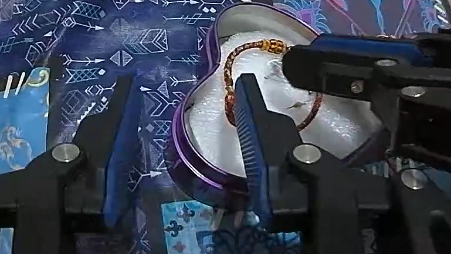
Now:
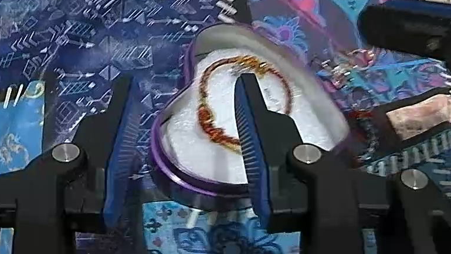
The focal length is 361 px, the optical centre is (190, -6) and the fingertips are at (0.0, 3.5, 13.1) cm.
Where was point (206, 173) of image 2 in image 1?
[231, 168]
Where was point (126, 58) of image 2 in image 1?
[140, 42]
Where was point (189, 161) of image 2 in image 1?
[213, 155]
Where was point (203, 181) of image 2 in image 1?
[228, 177]
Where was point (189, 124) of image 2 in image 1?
[213, 114]
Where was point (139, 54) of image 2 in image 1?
[154, 38]
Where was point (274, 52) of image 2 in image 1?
[302, 36]
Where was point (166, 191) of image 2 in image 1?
[187, 189]
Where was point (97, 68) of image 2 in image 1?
[107, 53]
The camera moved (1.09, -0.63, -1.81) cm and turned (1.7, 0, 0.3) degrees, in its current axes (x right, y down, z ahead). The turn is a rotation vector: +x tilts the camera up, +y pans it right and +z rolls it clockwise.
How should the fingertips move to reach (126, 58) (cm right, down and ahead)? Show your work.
Match in image 1: (140, 42)
Lens distortion: small
Without the rotation = (140, 42) rotated by (-1.7, 0, -0.3) degrees = (140, 53)
Disparity in x = 140 - 126 = 14 px
Pixels from centre = 140 - 190 = -50 px
Depth = (focal length * move right - pixels from centre * move ahead) / disparity = (361 * 1.09 - (-50) * (-1.81)) / 14 = (393.49 - 90.5) / 14 = 302.99 / 14 = 21.6 cm
Right of the camera = (x - centre x) * depth / focal length = (126 - 190) * 21.6 / 361 = -3.8 cm
Down from the camera = (y - centre y) * depth / focal length = (58 - (-6)) * 21.6 / 361 = 3.8 cm
Offset = (right, down, depth) - fingertips = (-3.8, 3.8, 21.6) - (0.0, 3.5, 13.1) = (-3.8, 0.3, 8.5) cm
Between the fingers? no
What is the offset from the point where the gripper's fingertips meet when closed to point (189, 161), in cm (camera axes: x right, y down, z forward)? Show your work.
Match in image 1: (213, 155)
Lens distortion: too large to triangulate
Depth by eye ≈ 15.3 cm
Right of the camera ≈ -0.1 cm
Down from the camera ≈ 7.7 cm
Offset = (right, down, depth) - fingertips = (-0.1, 7.7, 15.3) - (0.0, 3.5, 13.1) = (-0.1, 4.2, 2.2) cm
Between the fingers? no
